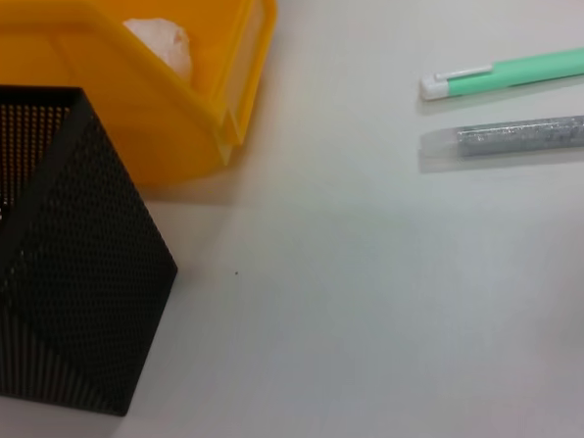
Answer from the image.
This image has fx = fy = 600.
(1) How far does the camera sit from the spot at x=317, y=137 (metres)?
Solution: Roughly 0.320 metres
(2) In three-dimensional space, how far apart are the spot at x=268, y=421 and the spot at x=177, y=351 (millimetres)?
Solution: Roughly 51 millimetres
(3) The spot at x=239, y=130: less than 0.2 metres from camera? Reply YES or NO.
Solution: NO
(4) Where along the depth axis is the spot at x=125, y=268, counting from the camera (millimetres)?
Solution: Roughly 230 millimetres
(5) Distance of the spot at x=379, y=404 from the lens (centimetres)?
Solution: Roughly 23.0 centimetres
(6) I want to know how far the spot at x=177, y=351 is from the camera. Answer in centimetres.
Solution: Roughly 25.4 centimetres
